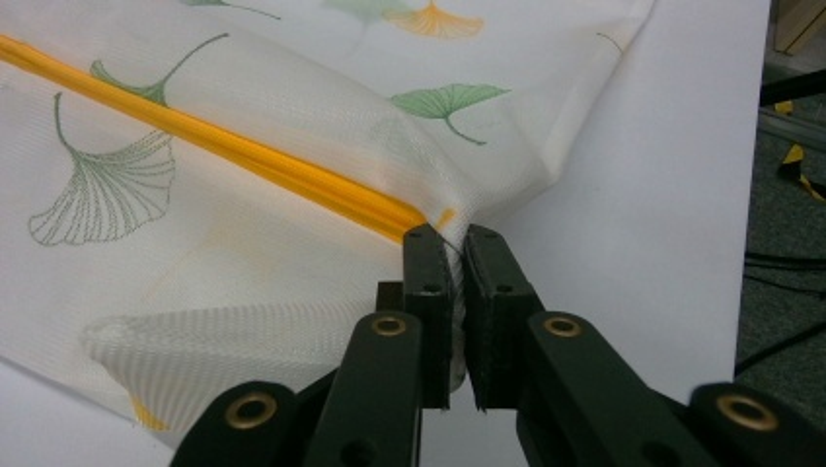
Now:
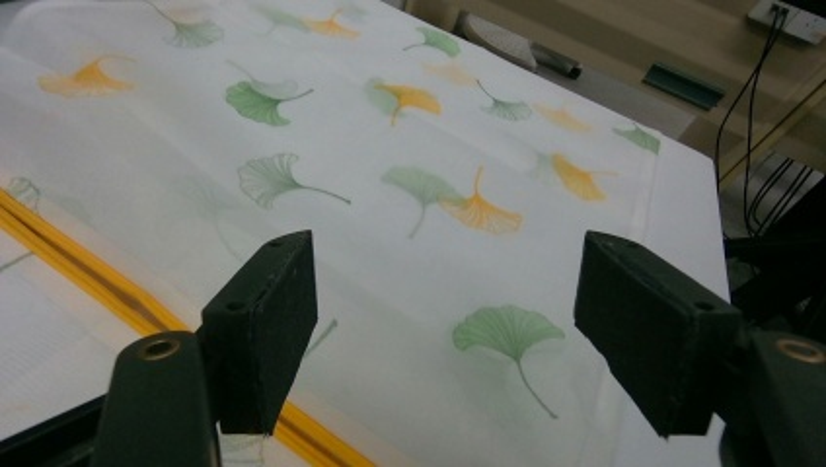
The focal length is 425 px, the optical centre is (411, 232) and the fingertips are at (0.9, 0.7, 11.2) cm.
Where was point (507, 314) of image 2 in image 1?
[446, 91]
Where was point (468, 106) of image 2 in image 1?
out of view
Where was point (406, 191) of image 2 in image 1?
[345, 12]
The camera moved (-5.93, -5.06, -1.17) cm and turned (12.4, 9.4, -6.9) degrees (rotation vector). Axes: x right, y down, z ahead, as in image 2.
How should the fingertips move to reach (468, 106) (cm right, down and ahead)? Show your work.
Same point in image 1: out of view, so can't triangulate
Estimated depth: about 34.4 cm
Right of the camera = (x - centre x) * depth / focal length = (468 - 411) * 34.4 / 425 = 4.6 cm
Down from the camera = (y - centre y) * depth / focal length = (106 - 232) * 34.4 / 425 = -10.2 cm
Offset = (right, down, depth) - fingertips = (4.6, -10.2, 34.4) - (0.9, 0.7, 11.2) = (3.7, -10.9, 23.2) cm
Is that point where the fingertips would close? no
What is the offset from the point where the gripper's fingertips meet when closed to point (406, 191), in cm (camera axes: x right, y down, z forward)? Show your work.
Same point in image 1: (345, 12)
Lens distortion: small
With the camera's turn undone = (345, 12) rotated by (-12.4, -9.4, 6.9) degrees = (301, 103)
Parallax in x = 301 - 406 = -105 px
Pixels from centre = 301 - 411 = -110 px
Depth = (focal length * move right - pixels from centre * move ahead) / parallax = (425 * (-5.93) - (-110) * (-1.17)) / (-105) = (-2520.25 - 128.7) / (-105) = -2648.95 / (-105) = 25.2 cm
Right of the camera = (x - centre x) * depth / focal length = (406 - 411) * 25.2 / 425 = -0.3 cm
Down from the camera = (y - centre y) * depth / focal length = (191 - 232) * 25.2 / 425 = -2.4 cm
Offset = (right, down, depth) - fingertips = (-0.3, -2.4, 25.2) - (0.9, 0.7, 11.2) = (-1.2, -3.1, 14.0) cm
Is that point where the fingertips would close? no
